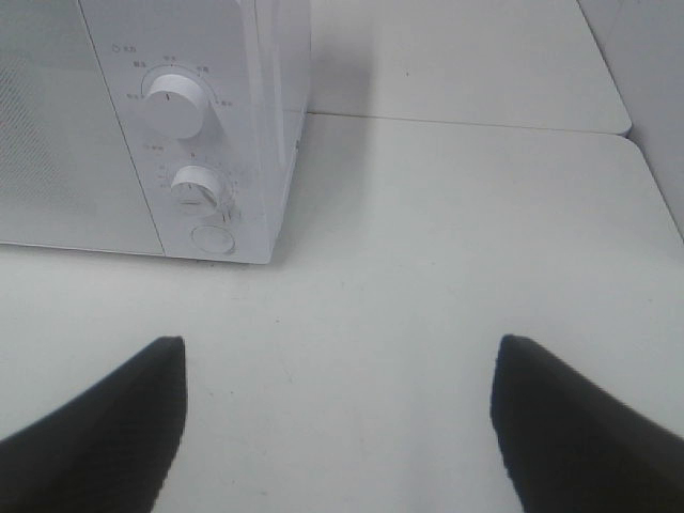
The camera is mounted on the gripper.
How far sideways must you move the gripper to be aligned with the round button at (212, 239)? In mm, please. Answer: Maybe 102 mm to the left.
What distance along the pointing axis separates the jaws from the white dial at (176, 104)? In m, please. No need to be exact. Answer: Around 0.23 m to go.
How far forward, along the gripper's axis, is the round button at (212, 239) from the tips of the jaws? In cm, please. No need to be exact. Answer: Roughly 32 cm ahead of the tips.
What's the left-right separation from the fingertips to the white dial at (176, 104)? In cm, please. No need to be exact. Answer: About 10 cm to the left, I think.
